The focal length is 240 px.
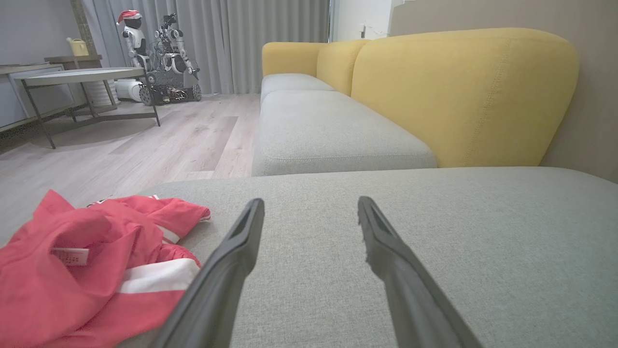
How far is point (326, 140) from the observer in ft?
2.323

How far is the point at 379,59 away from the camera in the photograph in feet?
3.862

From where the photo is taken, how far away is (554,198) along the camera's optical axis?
401 mm

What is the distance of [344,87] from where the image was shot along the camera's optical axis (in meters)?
1.692

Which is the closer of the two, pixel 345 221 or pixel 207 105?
pixel 345 221

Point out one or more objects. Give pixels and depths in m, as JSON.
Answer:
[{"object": "garment", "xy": [91, 261], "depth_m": 0.181}, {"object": "low table", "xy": [82, 79], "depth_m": 1.402}]

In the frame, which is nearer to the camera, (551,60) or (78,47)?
(551,60)

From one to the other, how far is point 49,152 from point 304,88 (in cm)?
175.6

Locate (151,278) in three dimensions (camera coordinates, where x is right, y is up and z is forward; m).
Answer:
(-0.132, -0.078, 0.193)

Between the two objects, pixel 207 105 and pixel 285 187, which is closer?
pixel 285 187

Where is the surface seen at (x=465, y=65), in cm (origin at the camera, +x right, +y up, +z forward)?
(44.5, 34.2, 66.1)

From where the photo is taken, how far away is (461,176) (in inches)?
18.74

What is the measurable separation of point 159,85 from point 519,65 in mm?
3233

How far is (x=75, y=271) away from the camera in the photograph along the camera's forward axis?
6.80 inches

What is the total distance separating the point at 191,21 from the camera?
2.988 meters

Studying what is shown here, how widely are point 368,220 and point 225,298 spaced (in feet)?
0.174

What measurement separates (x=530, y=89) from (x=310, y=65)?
7.869ft

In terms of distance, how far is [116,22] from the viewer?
8.818 feet
